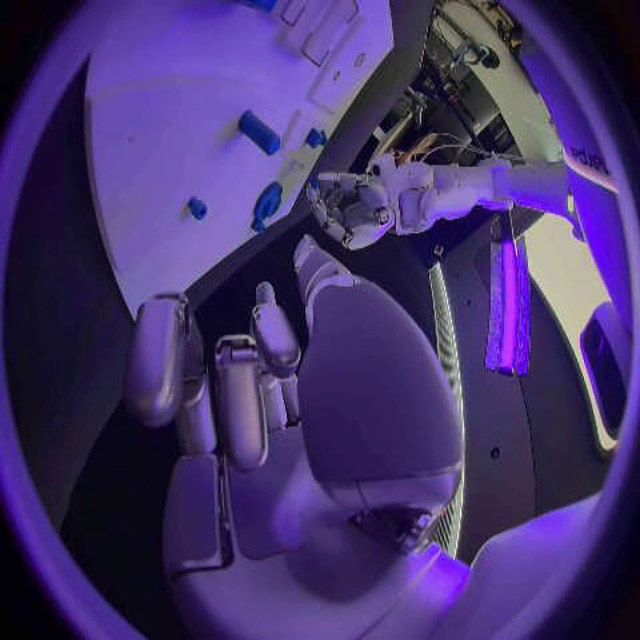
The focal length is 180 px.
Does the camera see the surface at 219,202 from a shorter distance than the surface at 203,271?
yes
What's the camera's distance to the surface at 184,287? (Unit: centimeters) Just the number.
21.8
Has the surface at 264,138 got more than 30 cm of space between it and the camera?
no
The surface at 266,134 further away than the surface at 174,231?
no
